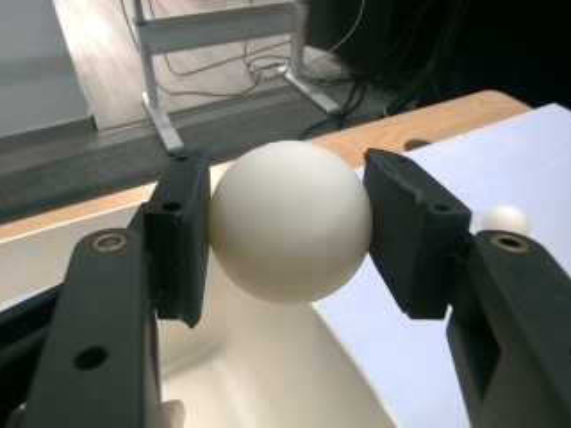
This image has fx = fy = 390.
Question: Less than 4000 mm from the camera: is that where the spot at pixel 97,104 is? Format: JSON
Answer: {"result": true}

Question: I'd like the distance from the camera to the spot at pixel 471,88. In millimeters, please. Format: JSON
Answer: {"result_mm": 1539}

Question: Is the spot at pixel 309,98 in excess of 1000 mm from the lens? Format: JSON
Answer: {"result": true}

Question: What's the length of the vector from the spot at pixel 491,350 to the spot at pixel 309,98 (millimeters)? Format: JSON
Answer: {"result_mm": 2012}

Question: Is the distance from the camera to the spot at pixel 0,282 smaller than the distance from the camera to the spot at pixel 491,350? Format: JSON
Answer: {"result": false}

